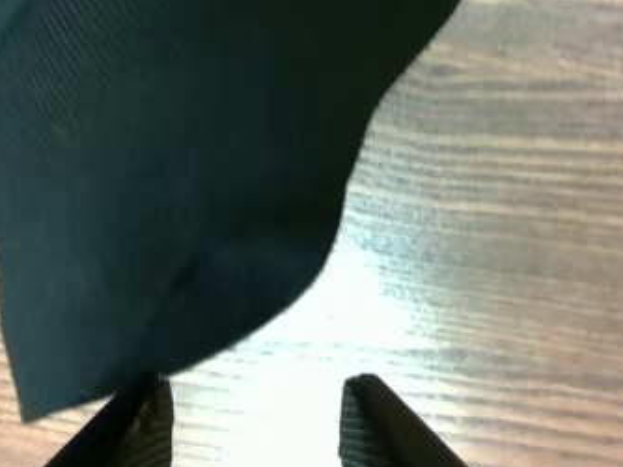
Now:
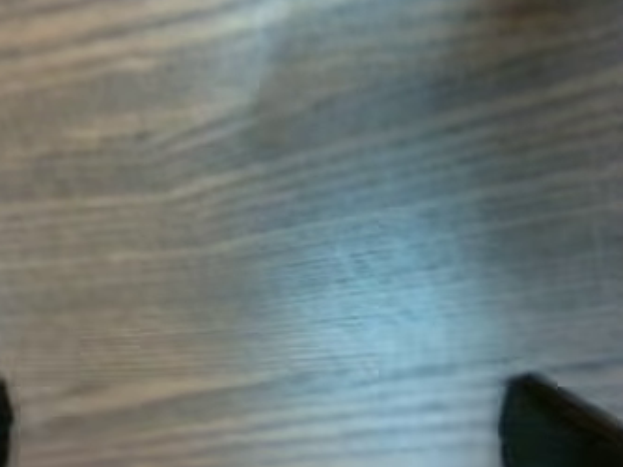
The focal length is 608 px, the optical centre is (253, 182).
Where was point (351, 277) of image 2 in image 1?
[574, 274]
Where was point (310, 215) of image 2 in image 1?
[570, 204]
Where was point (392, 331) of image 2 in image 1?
[582, 335]
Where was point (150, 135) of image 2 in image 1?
[450, 72]
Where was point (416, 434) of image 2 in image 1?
[544, 435]
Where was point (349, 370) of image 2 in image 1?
[515, 360]
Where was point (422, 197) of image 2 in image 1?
out of view
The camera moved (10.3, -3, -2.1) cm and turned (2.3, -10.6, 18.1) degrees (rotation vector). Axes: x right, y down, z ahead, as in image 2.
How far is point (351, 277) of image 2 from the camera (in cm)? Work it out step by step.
Same point in image 1: (574, 274)
Lens distortion: small
Without the rotation = (574, 274) rotated by (-2.3, 10.6, -18.1) degrees = (755, 174)
Disparity in x = 755 - 351 = 404 px
Pixels from centre = 755 - 253 = 502 px
Depth = (focal length × move right - pixels from centre × move ahead) / disparity = (608 × 10.3 - 502 × (-2.1)) / 404 = (6262.4 - (-1054.2)) / 404 = 7316.6 / 404 = 18.1 cm
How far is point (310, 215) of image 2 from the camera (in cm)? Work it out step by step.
Same point in image 1: (570, 204)
Lens distortion: small
Without the rotation = (570, 204) rotated by (-2.3, 10.6, -18.1) degrees = (722, 101)
Disparity in x = 722 - 310 = 412 px
Pixels from centre = 722 - 253 = 469 px
Depth = (focal length × move right - pixels from centre × move ahead) / disparity = (608 × 10.3 - 469 × (-2.1)) / 412 = (6262.4 - (-984.9)) / 412 = 7247.3 / 412 = 17.6 cm
